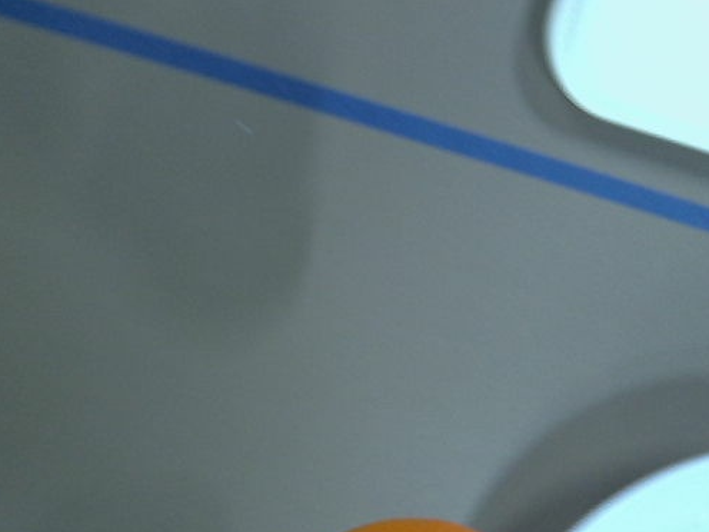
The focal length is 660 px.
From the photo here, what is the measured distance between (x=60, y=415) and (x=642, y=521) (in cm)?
23.9

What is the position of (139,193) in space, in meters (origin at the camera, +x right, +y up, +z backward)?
(-0.084, 0.028, -0.263)

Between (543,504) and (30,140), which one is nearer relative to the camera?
(30,140)

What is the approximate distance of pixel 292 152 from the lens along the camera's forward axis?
0.266m

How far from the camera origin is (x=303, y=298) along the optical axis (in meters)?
0.273

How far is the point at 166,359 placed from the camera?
0.272m

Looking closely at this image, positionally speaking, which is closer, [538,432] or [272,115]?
[272,115]

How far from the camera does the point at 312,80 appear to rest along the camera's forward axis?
0.263 metres

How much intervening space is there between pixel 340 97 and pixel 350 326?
92 millimetres

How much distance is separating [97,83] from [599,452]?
0.847ft

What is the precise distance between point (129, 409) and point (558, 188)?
0.653ft

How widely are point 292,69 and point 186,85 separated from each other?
0.041m

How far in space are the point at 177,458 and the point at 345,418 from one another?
72 millimetres

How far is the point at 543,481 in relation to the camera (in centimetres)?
29.0

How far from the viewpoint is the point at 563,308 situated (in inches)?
11.12

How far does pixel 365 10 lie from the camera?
261 millimetres

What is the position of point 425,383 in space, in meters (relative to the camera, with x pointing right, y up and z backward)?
(0.030, -0.050, -0.281)

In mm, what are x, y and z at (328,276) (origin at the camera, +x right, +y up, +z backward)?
(-11, -4, -273)

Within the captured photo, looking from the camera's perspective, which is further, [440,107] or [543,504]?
[543,504]

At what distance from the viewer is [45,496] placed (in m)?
0.274

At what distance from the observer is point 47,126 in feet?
0.844
